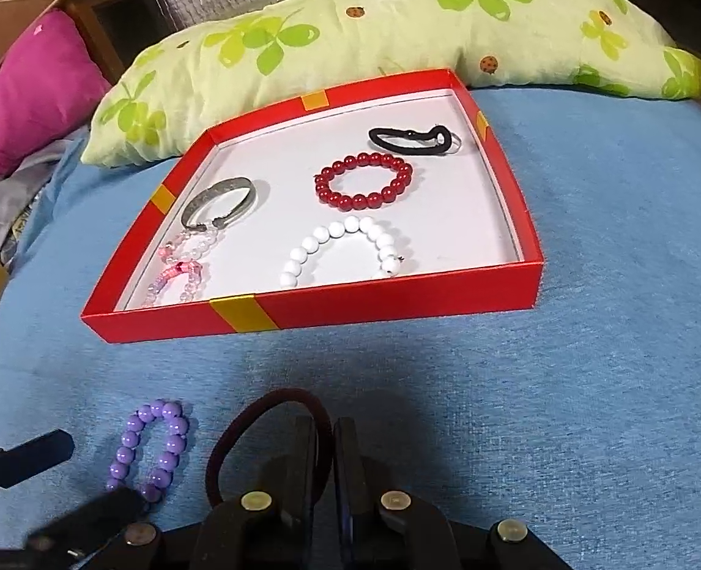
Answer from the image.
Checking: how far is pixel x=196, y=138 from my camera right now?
~39.3 cm
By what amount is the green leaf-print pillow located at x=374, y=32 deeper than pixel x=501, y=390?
~17.7 cm
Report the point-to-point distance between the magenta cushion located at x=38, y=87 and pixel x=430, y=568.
~98.8 cm
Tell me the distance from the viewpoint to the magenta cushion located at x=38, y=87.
~53.4 cm
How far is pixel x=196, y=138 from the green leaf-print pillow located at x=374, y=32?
~23.1 cm
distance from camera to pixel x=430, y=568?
~5.3 cm
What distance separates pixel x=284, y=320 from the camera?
~18.1 cm
